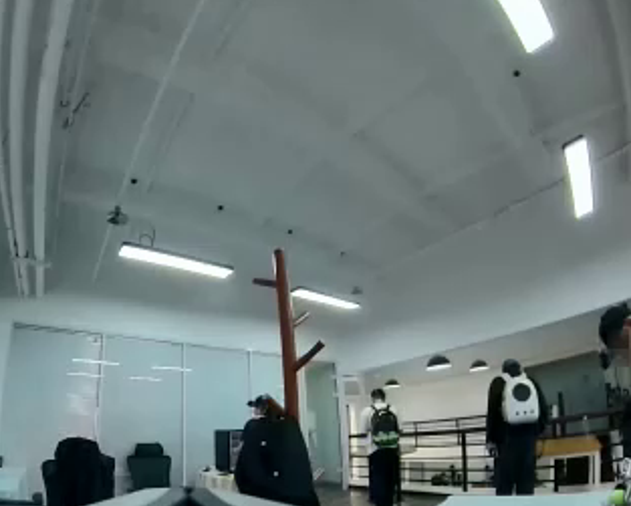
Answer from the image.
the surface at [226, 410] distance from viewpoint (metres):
3.6
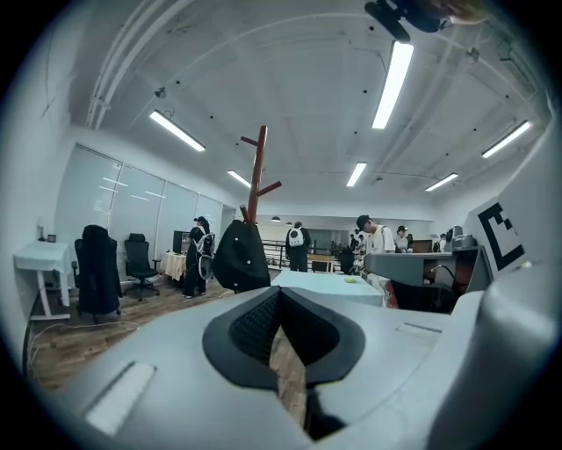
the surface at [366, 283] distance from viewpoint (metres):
1.4
